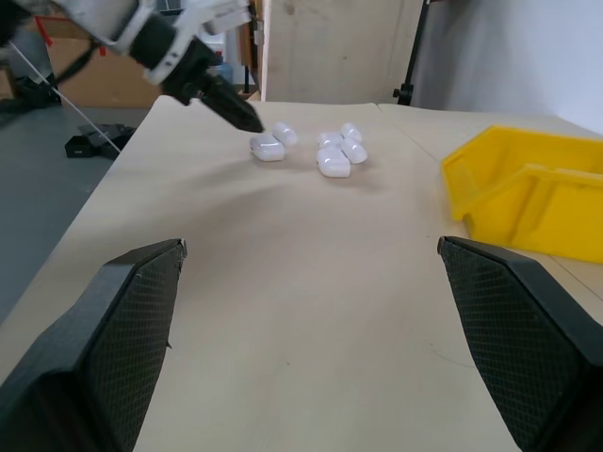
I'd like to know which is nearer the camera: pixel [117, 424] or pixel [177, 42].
pixel [117, 424]
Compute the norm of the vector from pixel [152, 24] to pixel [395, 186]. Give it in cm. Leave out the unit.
28.5
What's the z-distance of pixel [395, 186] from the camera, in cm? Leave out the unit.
41.8
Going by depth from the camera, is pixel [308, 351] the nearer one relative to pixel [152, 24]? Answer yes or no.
Yes.
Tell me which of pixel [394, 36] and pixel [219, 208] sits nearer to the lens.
pixel [219, 208]
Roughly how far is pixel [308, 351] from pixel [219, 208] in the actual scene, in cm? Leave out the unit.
17.5
